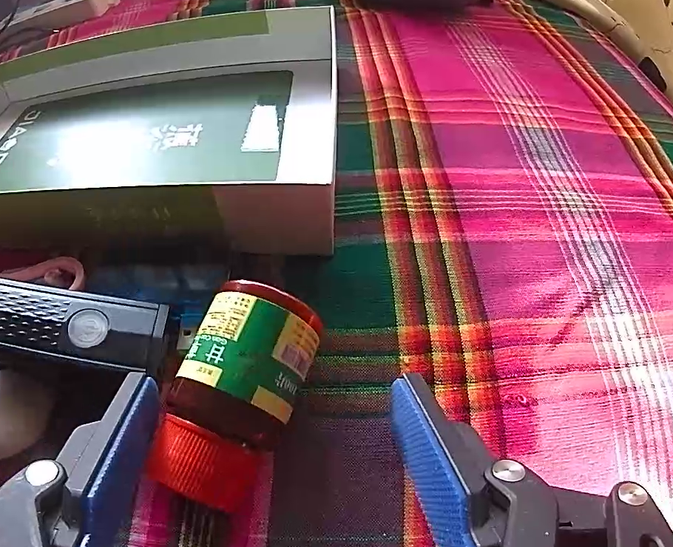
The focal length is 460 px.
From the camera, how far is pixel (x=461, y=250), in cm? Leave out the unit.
16.3
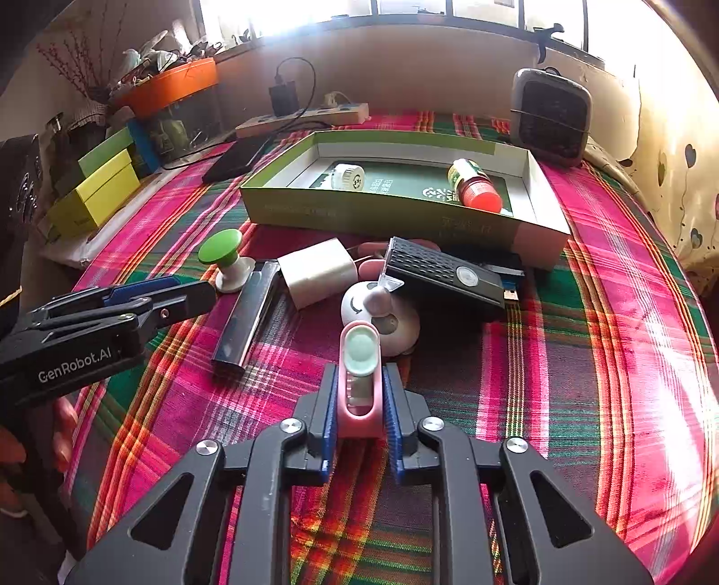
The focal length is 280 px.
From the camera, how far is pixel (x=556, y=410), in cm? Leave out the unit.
10.5
